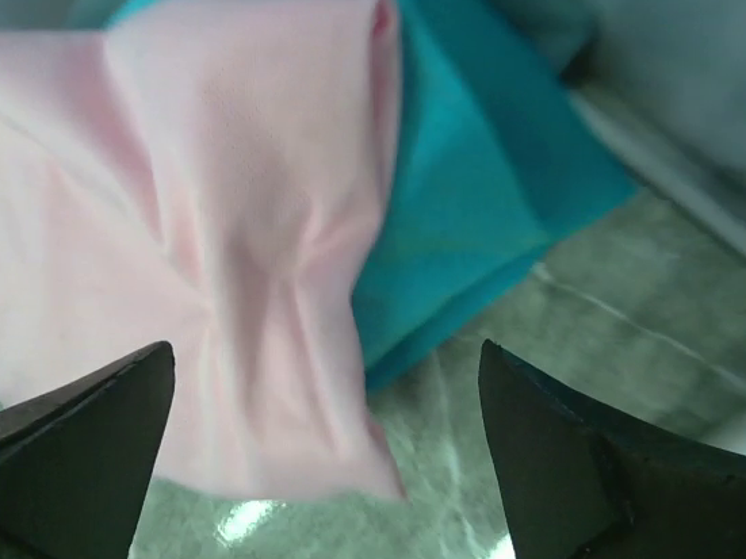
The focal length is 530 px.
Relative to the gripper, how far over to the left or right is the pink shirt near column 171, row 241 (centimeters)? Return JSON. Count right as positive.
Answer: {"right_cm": -5.6}
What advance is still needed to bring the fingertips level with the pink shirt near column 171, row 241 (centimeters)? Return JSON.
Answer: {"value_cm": 5.2}
